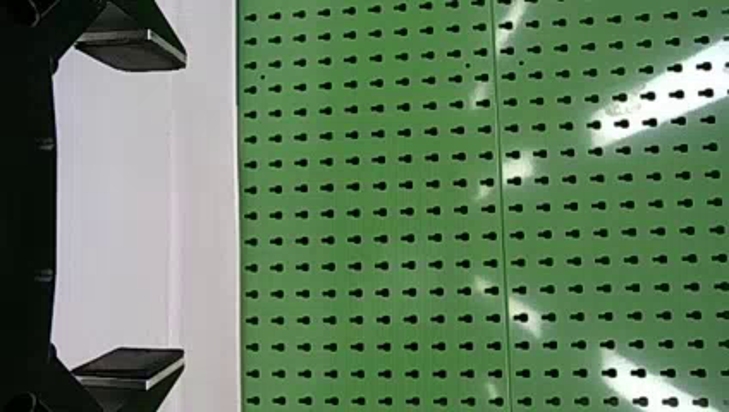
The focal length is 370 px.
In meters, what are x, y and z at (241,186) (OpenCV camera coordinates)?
(-0.240, -0.045, 0.713)

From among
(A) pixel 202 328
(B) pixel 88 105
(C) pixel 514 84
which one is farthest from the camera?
(C) pixel 514 84

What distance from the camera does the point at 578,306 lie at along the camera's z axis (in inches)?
25.70

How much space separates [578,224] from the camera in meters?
0.663

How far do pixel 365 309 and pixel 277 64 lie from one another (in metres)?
0.504

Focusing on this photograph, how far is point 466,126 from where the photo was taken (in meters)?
0.690

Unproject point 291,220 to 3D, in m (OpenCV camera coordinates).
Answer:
(-0.142, 0.021, 0.704)

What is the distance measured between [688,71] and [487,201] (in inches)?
17.11

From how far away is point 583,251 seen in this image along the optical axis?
25.94 inches

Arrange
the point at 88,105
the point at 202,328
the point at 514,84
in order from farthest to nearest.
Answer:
the point at 514,84 → the point at 202,328 → the point at 88,105

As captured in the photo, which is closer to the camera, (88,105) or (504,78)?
(88,105)

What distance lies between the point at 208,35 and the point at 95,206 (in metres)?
0.360

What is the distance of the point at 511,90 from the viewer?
0.688 metres

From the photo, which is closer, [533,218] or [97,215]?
[97,215]

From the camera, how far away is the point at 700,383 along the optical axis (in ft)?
2.057

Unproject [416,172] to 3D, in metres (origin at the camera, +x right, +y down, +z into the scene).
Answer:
(0.094, -0.069, 0.692)

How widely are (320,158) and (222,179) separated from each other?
0.591 ft

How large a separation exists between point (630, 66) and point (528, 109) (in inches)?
7.89

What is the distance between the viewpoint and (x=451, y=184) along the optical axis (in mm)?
685

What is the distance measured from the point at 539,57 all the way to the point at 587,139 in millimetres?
177

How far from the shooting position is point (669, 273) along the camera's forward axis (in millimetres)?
644

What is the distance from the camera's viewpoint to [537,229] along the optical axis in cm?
66.7
